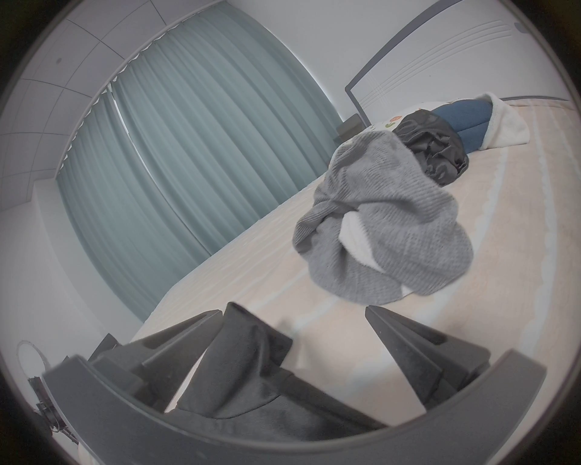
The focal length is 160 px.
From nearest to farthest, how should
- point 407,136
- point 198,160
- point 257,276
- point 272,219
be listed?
1. point 407,136
2. point 257,276
3. point 272,219
4. point 198,160

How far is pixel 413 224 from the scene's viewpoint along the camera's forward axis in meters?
0.095

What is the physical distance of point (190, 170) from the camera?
1136 mm

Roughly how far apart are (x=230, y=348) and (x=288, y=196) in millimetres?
1278

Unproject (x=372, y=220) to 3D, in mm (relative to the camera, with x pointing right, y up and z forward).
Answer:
(69, 10, 123)

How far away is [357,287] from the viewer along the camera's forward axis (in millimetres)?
127

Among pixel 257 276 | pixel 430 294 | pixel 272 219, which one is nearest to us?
pixel 430 294

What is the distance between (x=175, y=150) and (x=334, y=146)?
142.9 centimetres

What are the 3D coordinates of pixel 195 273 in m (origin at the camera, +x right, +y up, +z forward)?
(-0.569, -0.242, 0.835)

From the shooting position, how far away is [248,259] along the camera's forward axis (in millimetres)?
425

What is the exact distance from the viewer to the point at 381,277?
0.116 metres

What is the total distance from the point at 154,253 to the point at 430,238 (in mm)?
1895

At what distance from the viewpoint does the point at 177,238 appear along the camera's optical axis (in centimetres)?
126.6

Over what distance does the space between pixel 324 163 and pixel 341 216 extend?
130.1 centimetres

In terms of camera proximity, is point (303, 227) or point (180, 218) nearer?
point (303, 227)

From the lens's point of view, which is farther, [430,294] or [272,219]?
[272,219]

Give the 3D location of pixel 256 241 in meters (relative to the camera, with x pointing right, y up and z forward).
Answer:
(-0.120, -0.031, 0.547)

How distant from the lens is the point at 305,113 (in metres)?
1.168

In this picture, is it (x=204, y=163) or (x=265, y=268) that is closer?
(x=265, y=268)

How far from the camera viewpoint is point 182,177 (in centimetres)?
114.0

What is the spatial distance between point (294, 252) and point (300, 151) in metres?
1.207

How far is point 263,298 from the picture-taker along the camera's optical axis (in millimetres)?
222

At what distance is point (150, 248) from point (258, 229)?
137.1 centimetres
